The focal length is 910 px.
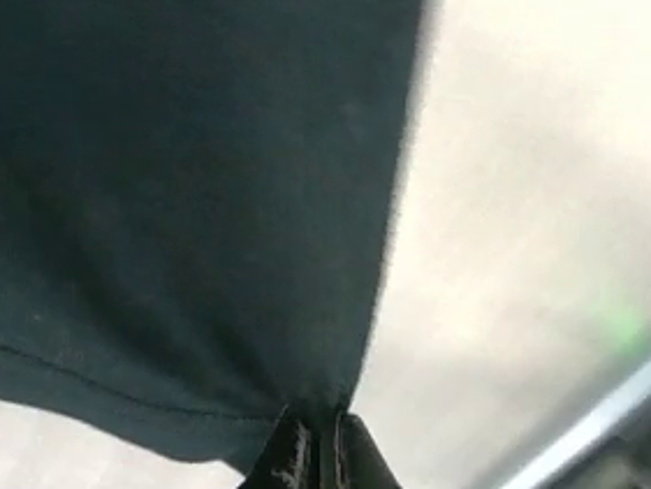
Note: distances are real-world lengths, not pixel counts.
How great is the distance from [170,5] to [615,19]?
8.6 centimetres

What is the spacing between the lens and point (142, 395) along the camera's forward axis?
0.21 metres

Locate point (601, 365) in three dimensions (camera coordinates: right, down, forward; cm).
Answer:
(8.8, 3.9, 28.7)

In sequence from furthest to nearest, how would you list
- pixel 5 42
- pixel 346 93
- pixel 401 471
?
pixel 401 471, pixel 346 93, pixel 5 42

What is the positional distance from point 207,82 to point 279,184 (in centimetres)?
2.8

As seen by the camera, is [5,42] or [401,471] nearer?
[5,42]

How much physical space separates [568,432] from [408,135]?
174 millimetres

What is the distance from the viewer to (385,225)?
20.6 cm

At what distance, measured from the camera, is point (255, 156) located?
17.9 centimetres

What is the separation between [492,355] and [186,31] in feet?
0.48

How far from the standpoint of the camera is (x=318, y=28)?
6.43 inches

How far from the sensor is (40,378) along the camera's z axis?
0.21 m

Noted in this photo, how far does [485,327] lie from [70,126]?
0.435 ft

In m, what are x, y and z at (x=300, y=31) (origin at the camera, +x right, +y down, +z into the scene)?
(-0.004, -0.037, 0.163)

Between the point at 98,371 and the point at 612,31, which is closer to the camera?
the point at 612,31

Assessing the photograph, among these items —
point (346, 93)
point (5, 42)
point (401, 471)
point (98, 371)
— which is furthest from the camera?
point (401, 471)

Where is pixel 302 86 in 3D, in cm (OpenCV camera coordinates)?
(-0.4, -2.9, 17.1)

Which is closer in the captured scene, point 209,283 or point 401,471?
point 209,283

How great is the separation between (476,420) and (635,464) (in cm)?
7.2

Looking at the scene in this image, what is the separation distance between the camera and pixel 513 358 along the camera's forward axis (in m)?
0.27

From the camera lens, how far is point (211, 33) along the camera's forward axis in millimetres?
159

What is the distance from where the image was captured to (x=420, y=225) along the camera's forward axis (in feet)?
0.69

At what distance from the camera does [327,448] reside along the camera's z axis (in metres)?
0.12
